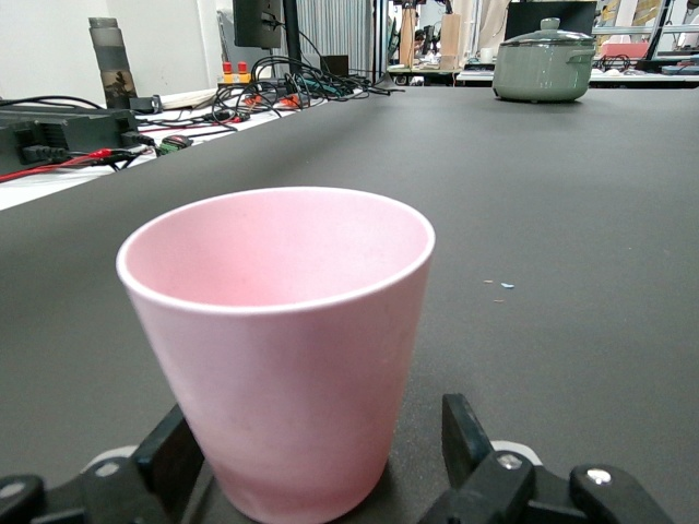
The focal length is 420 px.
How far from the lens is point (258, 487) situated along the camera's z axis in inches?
4.23

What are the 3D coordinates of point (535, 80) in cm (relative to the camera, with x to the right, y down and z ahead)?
(45.9, -46.9, 105.5)

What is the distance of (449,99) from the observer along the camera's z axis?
1.182 metres

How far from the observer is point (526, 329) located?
206 millimetres

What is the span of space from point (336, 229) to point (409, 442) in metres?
0.078

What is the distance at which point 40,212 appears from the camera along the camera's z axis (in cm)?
37.3

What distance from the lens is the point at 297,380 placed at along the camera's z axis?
0.083 metres

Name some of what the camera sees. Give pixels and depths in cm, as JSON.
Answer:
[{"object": "cup", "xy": [284, 349], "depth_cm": 7.7}]

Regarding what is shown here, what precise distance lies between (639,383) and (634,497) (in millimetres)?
96

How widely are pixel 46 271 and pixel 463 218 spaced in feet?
0.976

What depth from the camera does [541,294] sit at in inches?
9.27

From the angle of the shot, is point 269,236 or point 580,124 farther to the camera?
point 580,124

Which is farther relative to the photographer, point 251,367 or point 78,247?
point 78,247

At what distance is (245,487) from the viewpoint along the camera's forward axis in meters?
0.110

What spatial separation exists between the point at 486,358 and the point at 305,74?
1.312 m

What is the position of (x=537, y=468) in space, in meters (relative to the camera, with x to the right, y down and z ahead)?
(0.047, 0.051, 0.106)

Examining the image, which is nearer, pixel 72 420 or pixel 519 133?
pixel 72 420

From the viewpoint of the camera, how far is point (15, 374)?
18.1 cm
